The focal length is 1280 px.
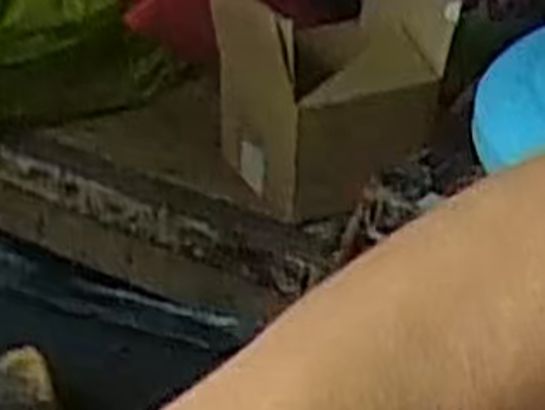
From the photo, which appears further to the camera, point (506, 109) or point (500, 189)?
point (506, 109)

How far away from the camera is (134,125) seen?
3.679 feet

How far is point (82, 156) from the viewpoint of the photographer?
1136 millimetres

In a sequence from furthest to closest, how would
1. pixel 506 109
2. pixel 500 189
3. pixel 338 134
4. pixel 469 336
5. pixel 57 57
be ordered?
pixel 57 57 → pixel 338 134 → pixel 506 109 → pixel 500 189 → pixel 469 336

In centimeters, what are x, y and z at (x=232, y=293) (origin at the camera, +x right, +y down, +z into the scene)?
(-3.2, 7.1, 103.9)

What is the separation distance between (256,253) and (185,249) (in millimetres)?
69

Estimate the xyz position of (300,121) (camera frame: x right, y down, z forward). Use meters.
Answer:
(0.021, -0.063, 0.977)

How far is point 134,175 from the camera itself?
1.11 meters

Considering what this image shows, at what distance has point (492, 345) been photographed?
27.2cm

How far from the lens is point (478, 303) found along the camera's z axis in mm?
276

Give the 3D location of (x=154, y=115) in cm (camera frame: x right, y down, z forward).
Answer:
(-10.0, -7.7, 111.3)

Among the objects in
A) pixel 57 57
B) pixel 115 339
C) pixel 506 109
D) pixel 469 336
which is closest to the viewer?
pixel 469 336

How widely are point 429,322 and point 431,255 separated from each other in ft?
0.07

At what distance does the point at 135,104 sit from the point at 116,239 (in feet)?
0.39

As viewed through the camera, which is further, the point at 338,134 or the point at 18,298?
the point at 338,134

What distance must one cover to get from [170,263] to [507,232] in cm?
78.6

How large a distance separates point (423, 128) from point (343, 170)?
7.2cm

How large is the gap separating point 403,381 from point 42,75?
0.89 metres

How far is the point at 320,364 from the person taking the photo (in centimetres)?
27.2

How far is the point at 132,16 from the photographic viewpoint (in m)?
1.08

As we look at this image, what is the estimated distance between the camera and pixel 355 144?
1.00 metres

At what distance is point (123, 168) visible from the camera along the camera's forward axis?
1123mm
